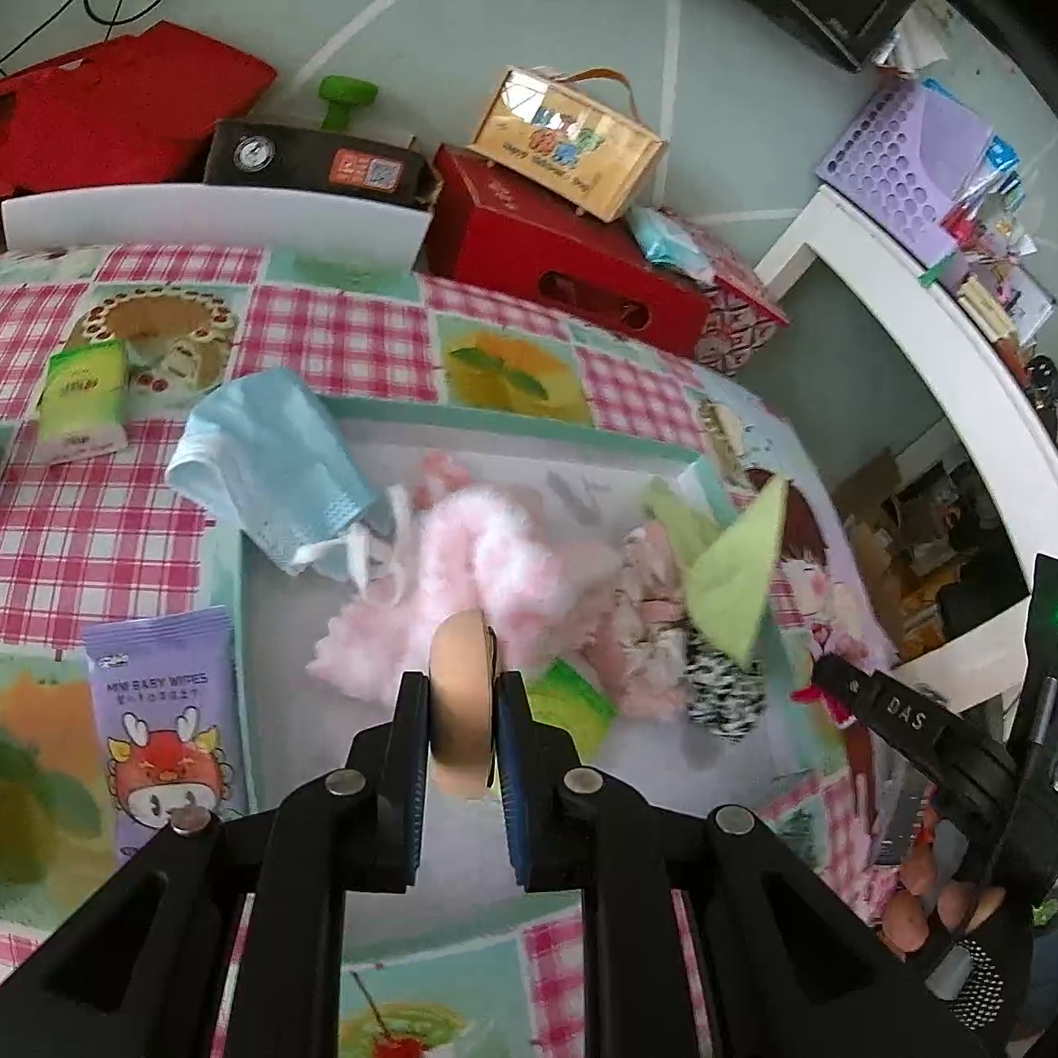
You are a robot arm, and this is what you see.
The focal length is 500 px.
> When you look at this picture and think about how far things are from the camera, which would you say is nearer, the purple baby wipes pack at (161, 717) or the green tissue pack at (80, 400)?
The purple baby wipes pack, I think.
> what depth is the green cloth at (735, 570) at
21.6 centimetres from the camera.
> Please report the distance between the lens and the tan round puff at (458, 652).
11.2 centimetres or so.
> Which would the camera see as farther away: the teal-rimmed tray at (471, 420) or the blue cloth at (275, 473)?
It's the teal-rimmed tray.
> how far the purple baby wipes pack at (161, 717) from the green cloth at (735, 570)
Roughly 25.5 centimetres in a straight line.
